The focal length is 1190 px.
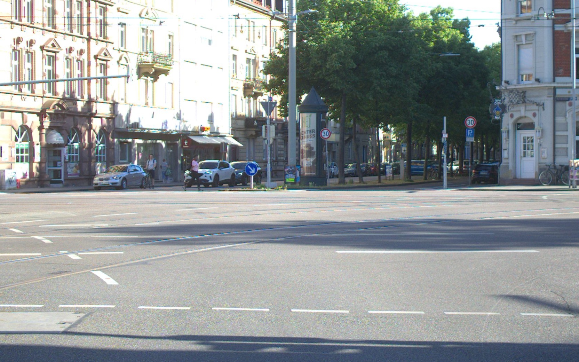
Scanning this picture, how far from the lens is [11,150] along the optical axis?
63082mm

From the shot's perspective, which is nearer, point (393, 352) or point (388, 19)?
point (393, 352)

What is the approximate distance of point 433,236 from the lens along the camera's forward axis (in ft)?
65.9

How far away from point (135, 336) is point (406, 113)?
70987 mm

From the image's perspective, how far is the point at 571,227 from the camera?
2227 centimetres

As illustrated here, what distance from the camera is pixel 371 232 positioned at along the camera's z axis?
20616 millimetres

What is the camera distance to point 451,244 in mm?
18573

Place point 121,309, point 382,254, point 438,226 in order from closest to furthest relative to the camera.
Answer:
point 121,309 → point 382,254 → point 438,226

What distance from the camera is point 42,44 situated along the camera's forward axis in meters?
66.5

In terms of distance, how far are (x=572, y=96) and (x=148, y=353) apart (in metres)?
51.2

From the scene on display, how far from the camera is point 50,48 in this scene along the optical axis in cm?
6755

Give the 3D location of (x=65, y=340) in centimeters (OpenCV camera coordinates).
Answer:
(-168, 119, 898)

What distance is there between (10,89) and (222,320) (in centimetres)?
5479

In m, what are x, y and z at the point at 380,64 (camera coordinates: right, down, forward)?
(5.30, -6.69, 69.02)

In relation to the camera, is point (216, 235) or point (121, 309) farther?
point (216, 235)

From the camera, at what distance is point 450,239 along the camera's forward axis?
1924 centimetres

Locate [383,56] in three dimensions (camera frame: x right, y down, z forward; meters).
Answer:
(5.38, -7.10, 68.38)

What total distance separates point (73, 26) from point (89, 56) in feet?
8.51

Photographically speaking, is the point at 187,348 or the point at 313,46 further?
the point at 313,46

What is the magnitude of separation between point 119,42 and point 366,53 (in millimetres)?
16616

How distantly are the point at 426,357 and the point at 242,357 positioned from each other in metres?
1.35

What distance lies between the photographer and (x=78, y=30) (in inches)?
2791

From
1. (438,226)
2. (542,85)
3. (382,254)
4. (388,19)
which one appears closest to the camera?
(382,254)
